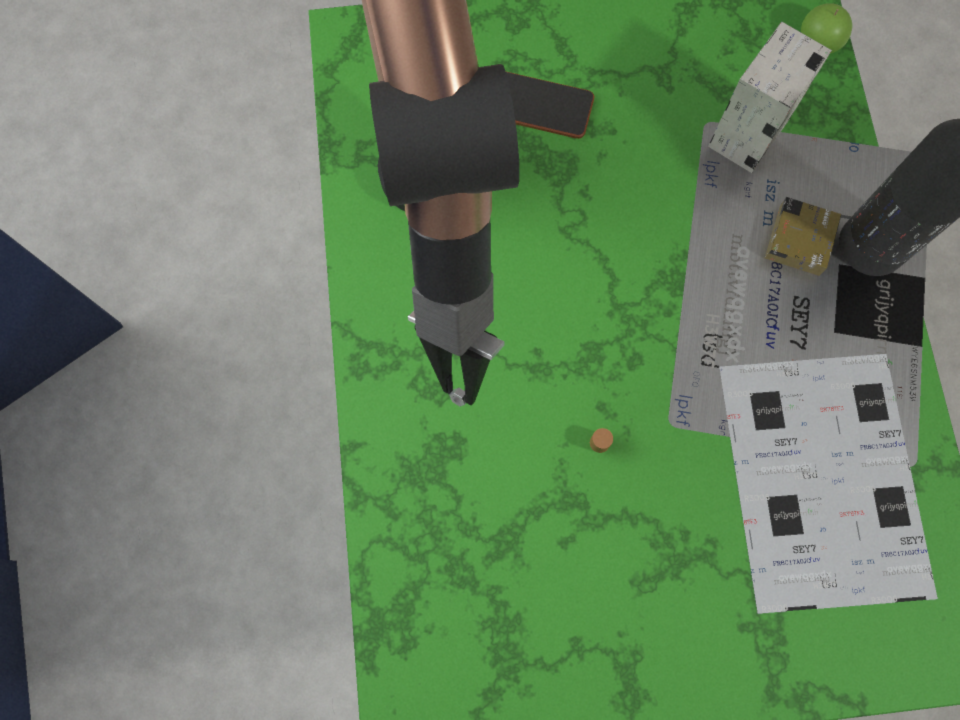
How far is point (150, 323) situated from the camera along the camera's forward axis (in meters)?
2.02

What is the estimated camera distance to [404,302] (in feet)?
3.73

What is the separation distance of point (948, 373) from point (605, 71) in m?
1.22

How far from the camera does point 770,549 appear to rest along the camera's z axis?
104.8 cm

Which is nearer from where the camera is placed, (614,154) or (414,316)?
(414,316)

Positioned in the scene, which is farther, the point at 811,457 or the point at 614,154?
the point at 614,154

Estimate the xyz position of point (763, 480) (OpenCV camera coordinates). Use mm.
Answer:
(341, 145, 1070)

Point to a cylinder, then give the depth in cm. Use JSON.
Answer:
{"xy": [601, 440], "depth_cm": 105.5}

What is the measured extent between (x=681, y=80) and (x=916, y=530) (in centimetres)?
65.4

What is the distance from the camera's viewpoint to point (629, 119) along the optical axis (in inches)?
47.40

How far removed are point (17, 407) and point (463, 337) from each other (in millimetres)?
1580

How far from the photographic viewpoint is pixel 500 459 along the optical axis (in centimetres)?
108.1

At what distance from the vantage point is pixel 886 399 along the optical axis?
109.6 centimetres

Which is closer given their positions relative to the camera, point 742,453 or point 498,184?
point 498,184

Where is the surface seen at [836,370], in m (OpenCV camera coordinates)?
(0.444, 0.013, 1.106)

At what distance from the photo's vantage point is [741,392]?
43.30 inches

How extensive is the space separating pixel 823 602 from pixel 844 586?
32 millimetres

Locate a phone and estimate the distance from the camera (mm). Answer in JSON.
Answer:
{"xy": [550, 105], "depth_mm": 1202}

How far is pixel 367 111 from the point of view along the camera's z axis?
3.973 feet
